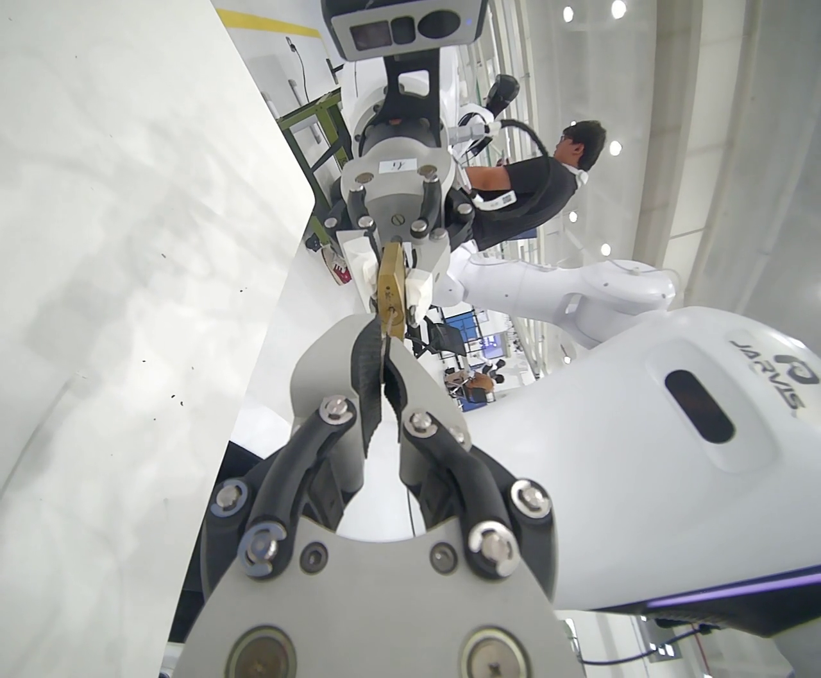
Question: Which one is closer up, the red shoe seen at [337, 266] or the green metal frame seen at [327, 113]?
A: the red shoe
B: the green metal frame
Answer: B

